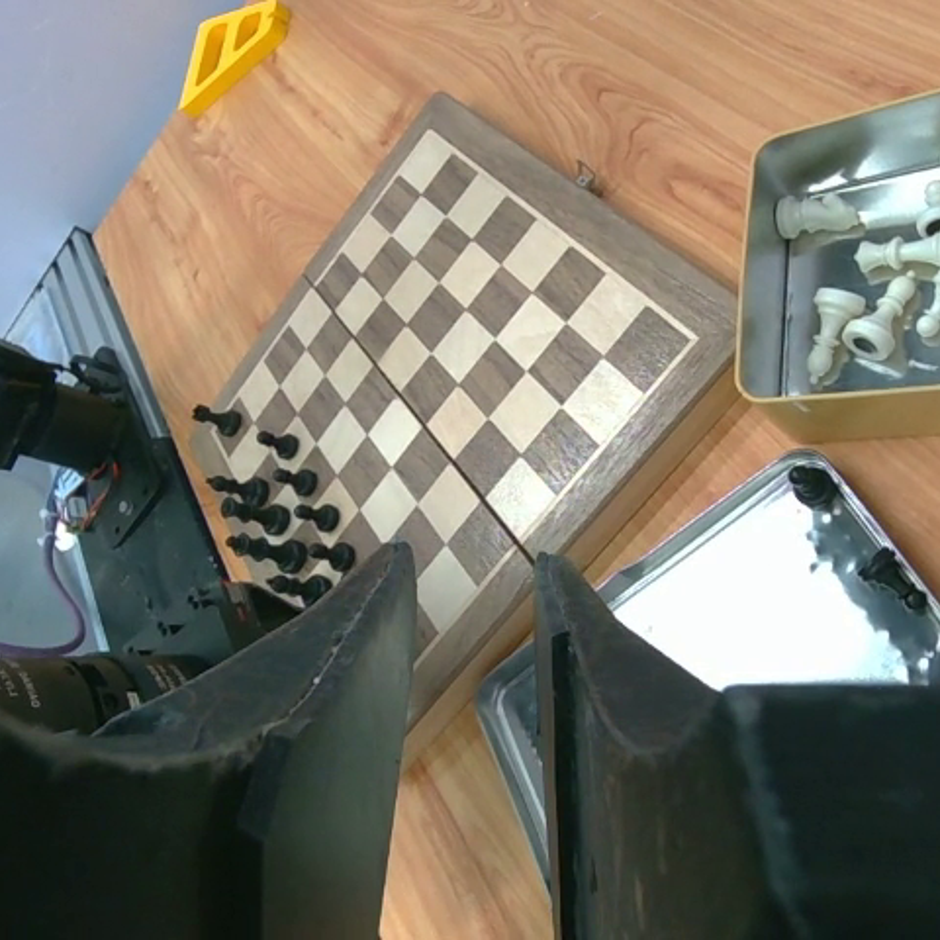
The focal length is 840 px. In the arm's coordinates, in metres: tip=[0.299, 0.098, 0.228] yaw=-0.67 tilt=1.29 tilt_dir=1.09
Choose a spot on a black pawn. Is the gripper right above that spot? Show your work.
Black pawn: at (279, 441)
Where the gripper would land: (810, 679)
Gap right in the image ~ -0.285 m
Gap up in the image ~ 0.153 m
Image right, in the arm's axes = (cos(yaw), sin(yaw)) = (cos(-0.67), sin(-0.67)) = (0.784, -0.621)
Image up, in the arm's axes = (-sin(yaw), cos(yaw)) = (0.621, 0.784)
Move = gap right * image right + gap up * image up = -0.285 * (0.784, -0.621) + 0.153 * (0.621, 0.784) = (-0.128, 0.297) m
Target = tip + move = (0.299, 0.098) + (-0.128, 0.297) = (0.171, 0.395) m
Distance to move = sqrt((-0.128)**2 + 0.297**2) = 0.323 m
Lined up (within 0.02 m)? 0.323 >= 0.02, so no
